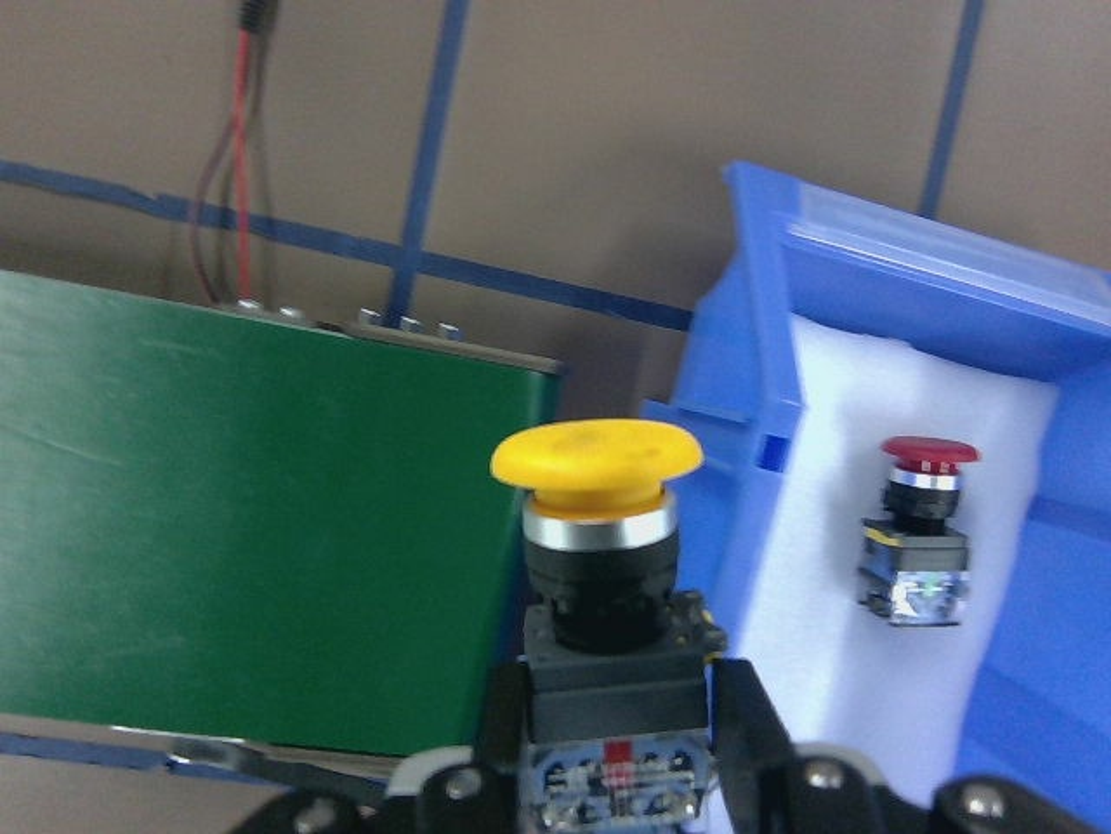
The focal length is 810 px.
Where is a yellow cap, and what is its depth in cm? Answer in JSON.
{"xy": [603, 469], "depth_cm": 14.9}
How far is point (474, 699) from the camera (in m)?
0.298
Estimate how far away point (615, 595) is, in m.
0.152
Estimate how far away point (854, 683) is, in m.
0.385
